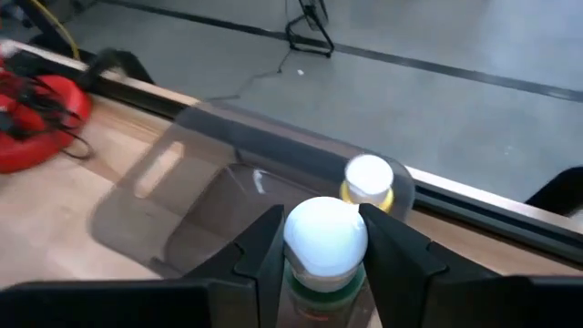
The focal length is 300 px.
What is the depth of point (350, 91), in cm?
153.2
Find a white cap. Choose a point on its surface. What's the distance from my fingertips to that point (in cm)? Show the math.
Where the fingertips would meet: pixel (326, 214), depth ≈ 10.9 cm
White cap: pixel (369, 176), depth ≈ 17.2 cm
Ahead = object depth - fingertip depth = 17.2 - 10.9 = 6.3 cm
Right of the fingertips ≈ 3.1 cm
Down from the fingertips ≈ -1.1 cm
Total distance = √(ahead² + right² + down²) = √(6.3² + 3.1² + (-1.1)²) = 7.1 cm
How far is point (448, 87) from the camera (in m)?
1.48
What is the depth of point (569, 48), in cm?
154.2
